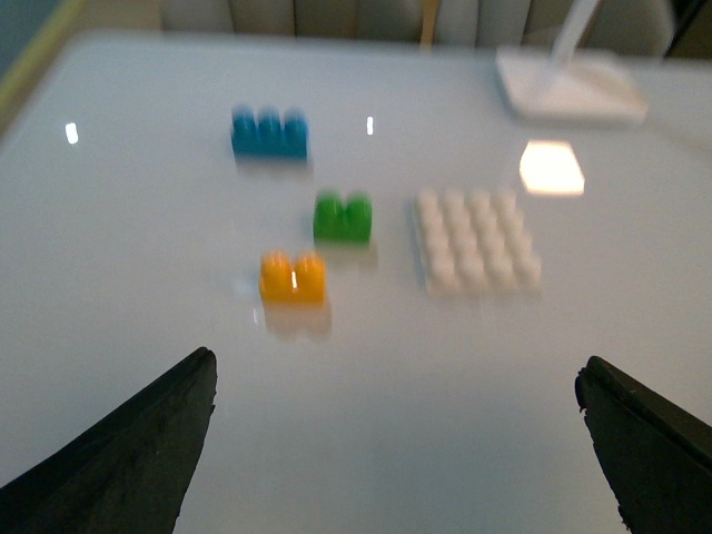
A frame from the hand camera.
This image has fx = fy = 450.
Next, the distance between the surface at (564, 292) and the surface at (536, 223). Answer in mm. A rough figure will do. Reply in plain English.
Best guess: 80mm.
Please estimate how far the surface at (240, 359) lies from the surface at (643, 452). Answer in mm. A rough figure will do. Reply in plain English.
My estimate is 331mm.
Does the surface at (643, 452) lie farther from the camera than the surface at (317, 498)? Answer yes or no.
no
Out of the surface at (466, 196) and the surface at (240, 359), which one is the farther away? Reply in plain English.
Probably the surface at (466, 196).
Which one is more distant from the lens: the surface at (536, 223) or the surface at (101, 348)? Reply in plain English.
Looks like the surface at (536, 223).
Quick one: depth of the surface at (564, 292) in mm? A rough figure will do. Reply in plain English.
The depth is 419mm.
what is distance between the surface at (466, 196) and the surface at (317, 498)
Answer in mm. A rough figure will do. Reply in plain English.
320mm or so.
